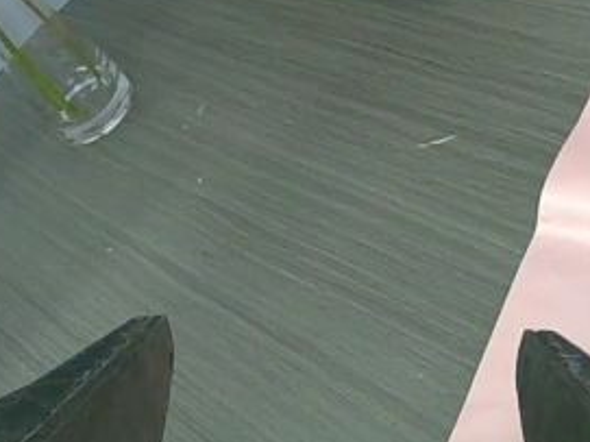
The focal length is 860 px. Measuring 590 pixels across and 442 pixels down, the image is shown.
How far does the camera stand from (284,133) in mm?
546

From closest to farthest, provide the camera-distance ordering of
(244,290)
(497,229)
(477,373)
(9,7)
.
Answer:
1. (477,373)
2. (497,229)
3. (244,290)
4. (9,7)

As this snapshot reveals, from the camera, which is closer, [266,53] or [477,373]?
[477,373]

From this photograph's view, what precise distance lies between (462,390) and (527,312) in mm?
49

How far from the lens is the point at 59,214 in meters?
0.600

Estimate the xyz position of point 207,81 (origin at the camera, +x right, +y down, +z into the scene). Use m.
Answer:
(-0.061, -0.098, 0.613)

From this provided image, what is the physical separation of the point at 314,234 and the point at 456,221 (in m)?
0.084

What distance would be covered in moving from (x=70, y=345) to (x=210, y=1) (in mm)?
295

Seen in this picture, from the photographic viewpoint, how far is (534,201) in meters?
0.434

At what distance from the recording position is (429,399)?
0.395m

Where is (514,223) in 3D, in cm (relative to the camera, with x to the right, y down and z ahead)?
(11.3, 0.1, 43.1)

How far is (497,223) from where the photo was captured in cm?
43.6

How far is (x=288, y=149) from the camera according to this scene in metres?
0.536

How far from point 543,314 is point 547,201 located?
0.064 metres

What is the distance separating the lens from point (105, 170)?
606mm

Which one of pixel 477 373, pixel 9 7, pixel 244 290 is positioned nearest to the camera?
pixel 477 373

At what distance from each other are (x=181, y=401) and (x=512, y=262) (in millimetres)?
189

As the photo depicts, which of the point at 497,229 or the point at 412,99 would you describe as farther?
the point at 412,99

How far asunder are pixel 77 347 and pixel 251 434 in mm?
144

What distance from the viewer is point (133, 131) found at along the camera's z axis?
616 millimetres

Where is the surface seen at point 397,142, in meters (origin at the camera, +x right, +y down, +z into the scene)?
(0.061, -0.046, 0.499)

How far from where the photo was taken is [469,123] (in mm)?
484
